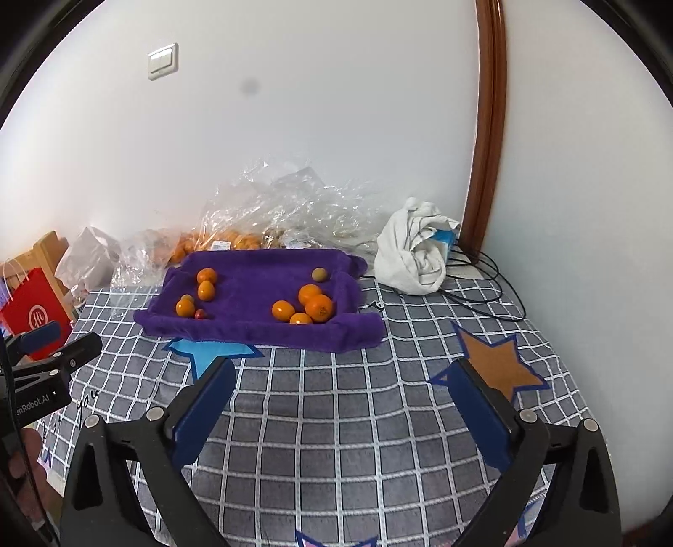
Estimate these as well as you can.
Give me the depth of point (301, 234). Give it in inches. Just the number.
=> 21.1
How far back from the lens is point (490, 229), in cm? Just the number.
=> 59.2
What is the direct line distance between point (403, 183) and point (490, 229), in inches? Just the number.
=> 10.3
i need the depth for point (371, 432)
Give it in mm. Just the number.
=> 257
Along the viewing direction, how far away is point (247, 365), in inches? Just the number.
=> 13.1
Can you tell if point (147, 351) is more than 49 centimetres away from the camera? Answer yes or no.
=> No.
